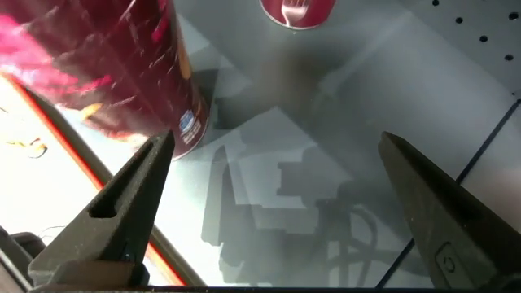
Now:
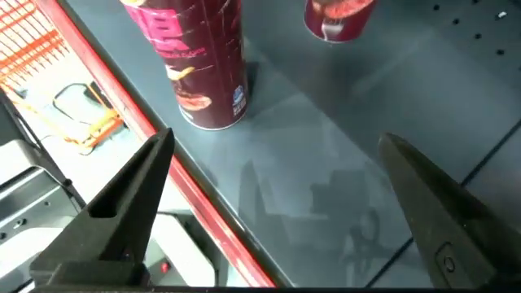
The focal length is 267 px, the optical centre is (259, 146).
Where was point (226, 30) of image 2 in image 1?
[146, 44]
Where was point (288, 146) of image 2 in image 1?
[258, 177]
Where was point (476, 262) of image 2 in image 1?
on the gripper
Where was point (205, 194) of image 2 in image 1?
[154, 248]
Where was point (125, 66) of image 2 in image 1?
hidden
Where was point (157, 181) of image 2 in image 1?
on the gripper
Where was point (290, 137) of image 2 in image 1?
[260, 165]
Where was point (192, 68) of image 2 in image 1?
[101, 102]
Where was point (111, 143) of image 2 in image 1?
hidden
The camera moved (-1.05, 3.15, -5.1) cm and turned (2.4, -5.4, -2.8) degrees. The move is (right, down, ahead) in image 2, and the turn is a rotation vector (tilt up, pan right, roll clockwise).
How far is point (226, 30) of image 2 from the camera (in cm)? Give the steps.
Match in image 1: (146, 44)
Lens distortion: small
With the camera's turn undone = (146, 44) rotated by (-2.4, 5.4, 2.8) degrees = (181, 55)
Parallax in x = 181 − 226 = -45 px
Pixels from centre = 181 − 259 = -78 px
Depth = (focal length × move right − pixels from centre × move ahead) / parallax = (267 × (-1.05) − (-78) × (-5.1)) / (-45) = (-280.35 − 397.8) / (-45) = -678.15 / (-45) = 15.1 cm
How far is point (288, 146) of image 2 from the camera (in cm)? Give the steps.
Match in image 1: (258, 177)
Lens distortion: small
With the camera's turn undone = (258, 177) rotated by (-2.4, 5.4, 2.8) degrees = (281, 189)
Parallax in y = 189 − 146 = 43 px
Pixels from centre = 189 − 146 = 43 px
Depth = (focal length × move down − pixels from centre × move ahead) / parallax = (267 × 3.15 − 43 × (-5.1)) / 43 = (841.05 − (-219.3)) / 43 = 1060.35 / 43 = 24.7 cm
